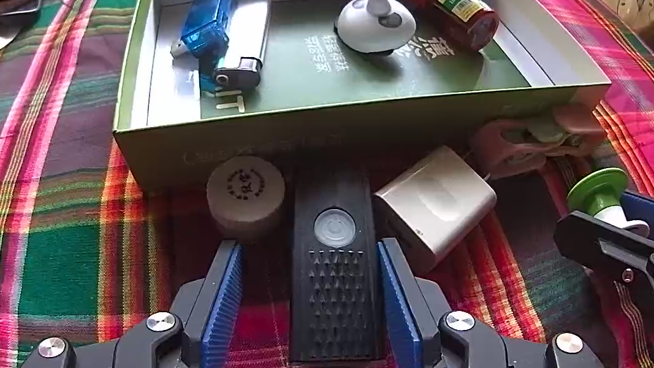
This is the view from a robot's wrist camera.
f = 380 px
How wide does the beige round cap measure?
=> 1.1 inches
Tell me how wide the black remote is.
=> 1.0 inches
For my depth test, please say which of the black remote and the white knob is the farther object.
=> the white knob
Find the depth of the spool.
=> 5.0 inches
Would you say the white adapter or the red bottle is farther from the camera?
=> the red bottle
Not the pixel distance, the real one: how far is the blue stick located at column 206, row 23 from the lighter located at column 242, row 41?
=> 0.8 inches
